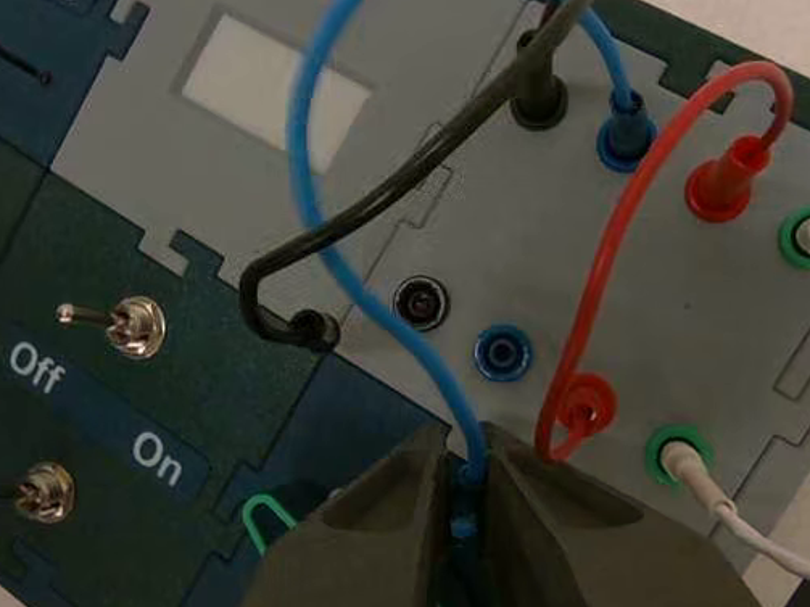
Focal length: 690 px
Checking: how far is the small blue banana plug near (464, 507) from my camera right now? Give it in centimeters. 12.9
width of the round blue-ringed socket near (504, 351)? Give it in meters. 0.014
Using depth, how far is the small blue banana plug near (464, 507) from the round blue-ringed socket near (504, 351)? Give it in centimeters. 4.6
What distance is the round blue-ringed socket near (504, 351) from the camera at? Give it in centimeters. 16.3
